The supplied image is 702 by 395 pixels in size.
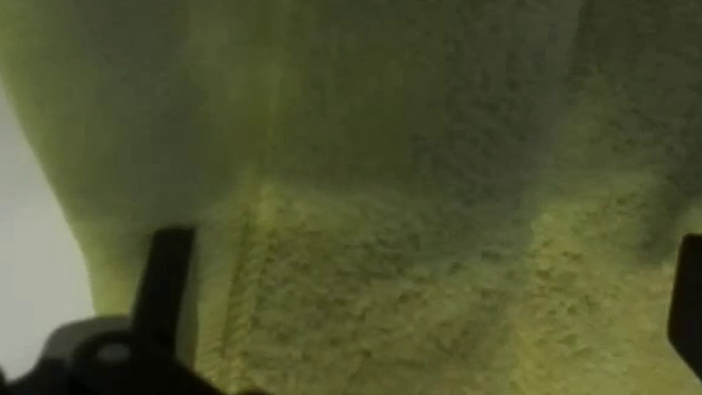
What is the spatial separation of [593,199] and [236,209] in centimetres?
6.7

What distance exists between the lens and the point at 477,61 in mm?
155

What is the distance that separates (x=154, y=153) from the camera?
0.520 ft

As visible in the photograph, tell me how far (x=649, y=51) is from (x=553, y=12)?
20mm

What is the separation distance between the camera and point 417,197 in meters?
0.16

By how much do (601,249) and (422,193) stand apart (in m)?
0.04

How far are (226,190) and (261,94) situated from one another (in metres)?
0.02

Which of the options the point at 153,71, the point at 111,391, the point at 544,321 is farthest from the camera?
the point at 544,321

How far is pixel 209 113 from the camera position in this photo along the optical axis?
15.8cm

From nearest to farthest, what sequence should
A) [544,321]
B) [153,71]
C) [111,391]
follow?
[111,391] < [153,71] < [544,321]

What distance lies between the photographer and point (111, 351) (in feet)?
0.37

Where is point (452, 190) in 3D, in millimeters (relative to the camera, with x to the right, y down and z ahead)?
(18, -1, 164)

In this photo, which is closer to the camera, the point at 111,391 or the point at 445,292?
the point at 111,391

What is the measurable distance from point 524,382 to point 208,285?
6.6cm

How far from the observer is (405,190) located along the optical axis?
0.537ft

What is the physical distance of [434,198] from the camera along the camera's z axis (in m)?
0.17

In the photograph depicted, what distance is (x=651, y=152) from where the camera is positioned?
169mm

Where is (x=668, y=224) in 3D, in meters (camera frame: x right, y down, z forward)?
(0.059, 0.005, 0.174)

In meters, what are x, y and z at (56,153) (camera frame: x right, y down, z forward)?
(-0.054, -0.008, 0.159)

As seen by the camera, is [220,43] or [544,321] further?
[544,321]

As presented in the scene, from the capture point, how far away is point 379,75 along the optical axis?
0.16m

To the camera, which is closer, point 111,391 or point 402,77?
point 111,391

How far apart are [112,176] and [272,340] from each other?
0.141 feet
